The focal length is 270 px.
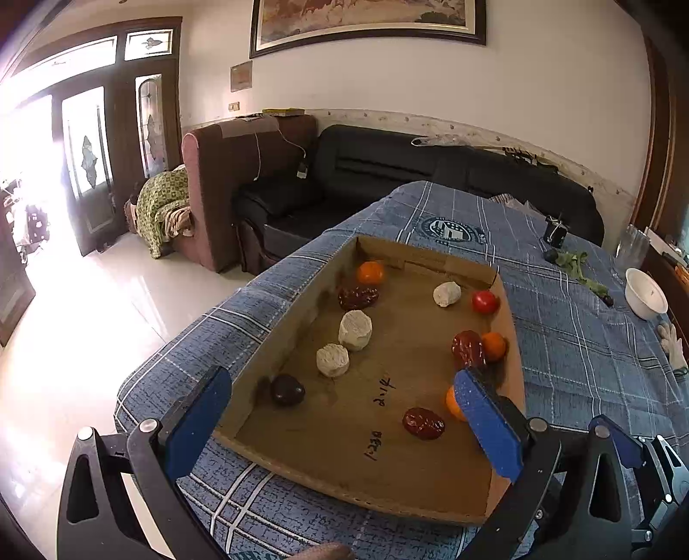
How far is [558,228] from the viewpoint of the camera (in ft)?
1.521

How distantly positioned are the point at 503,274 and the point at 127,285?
2.145m

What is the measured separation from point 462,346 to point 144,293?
1888mm

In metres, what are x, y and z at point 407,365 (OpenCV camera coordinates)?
(0.057, 0.067, 0.227)

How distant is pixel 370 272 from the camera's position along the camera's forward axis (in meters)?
0.307

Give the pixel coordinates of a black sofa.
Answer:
[388, 172]

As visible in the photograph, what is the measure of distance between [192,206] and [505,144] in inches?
74.00

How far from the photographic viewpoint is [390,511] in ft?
0.333

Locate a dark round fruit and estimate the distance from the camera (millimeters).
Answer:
(287, 389), 184 millimeters

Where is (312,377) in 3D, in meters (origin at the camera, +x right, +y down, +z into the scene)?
(-0.026, 0.073, 0.212)

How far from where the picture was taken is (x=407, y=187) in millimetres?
657

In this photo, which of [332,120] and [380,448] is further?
[332,120]

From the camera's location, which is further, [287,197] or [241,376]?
[287,197]

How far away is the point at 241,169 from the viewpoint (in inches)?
51.70

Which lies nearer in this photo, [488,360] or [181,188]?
[488,360]

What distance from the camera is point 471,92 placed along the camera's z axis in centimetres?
111.5

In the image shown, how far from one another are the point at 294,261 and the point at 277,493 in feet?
0.931

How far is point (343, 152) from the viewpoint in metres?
1.495

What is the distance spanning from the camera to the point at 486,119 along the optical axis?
3.819 ft
